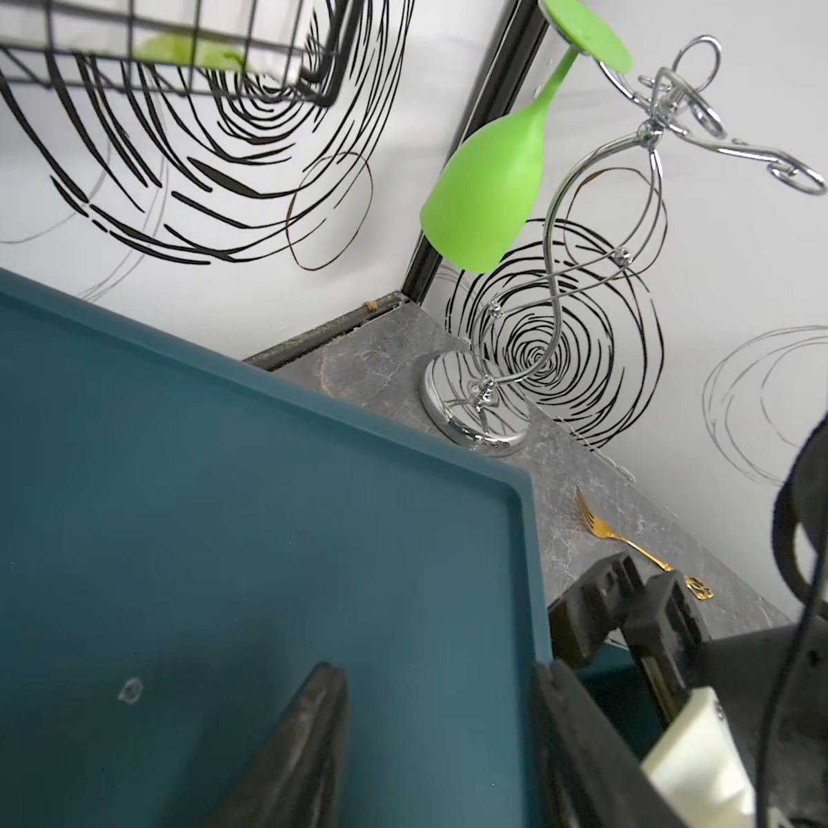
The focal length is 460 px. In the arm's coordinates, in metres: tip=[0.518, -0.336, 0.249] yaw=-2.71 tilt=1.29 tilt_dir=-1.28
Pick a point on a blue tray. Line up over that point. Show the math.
Blue tray: pixel (76, 507)
Spot straight below the gripper: (392, 716)
Error right in the picture ≈ -0.083 m
Error up in the picture ≈ 0.033 m
Picture right, in the arm's axes = (cos(yaw), sin(yaw)) = (cos(-2.71), sin(-2.71)) = (-0.908, -0.418)
Picture up, in the arm's axes = (-sin(yaw), cos(yaw)) = (0.418, -0.908)
Move = error right * picture right + error up * picture up = -0.083 * (-0.908, -0.418) + 0.033 * (0.418, -0.908) = (0.089, 0.005) m
Target = tip + move = (0.518, -0.336) + (0.089, 0.005) = (0.607, -0.331) m
Distance to move = sqrt(0.089^2 + 0.005^2) = 0.089 m
Lined up before moving (within 0.02 m)? 0.089 >= 0.02, so no
